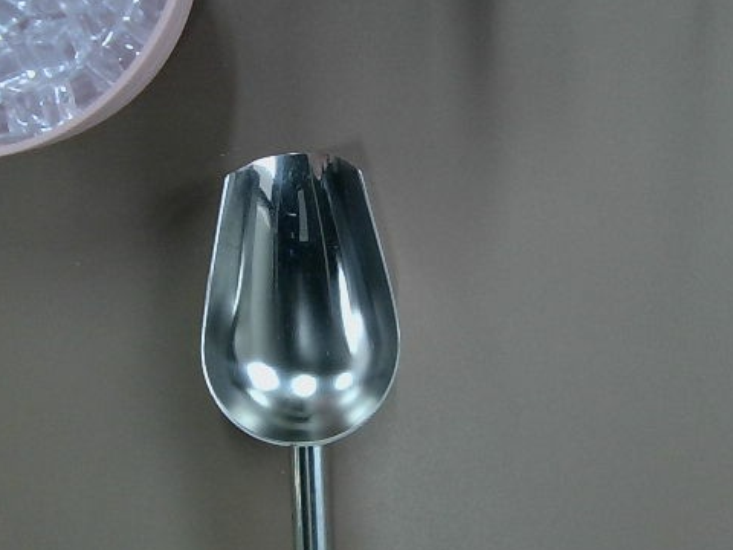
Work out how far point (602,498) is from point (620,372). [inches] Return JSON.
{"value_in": 2.8}

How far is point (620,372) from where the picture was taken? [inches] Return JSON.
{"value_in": 14.9}

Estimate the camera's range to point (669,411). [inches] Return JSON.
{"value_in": 15.0}

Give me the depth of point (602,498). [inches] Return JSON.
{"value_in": 15.2}

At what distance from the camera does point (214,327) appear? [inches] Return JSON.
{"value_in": 13.6}

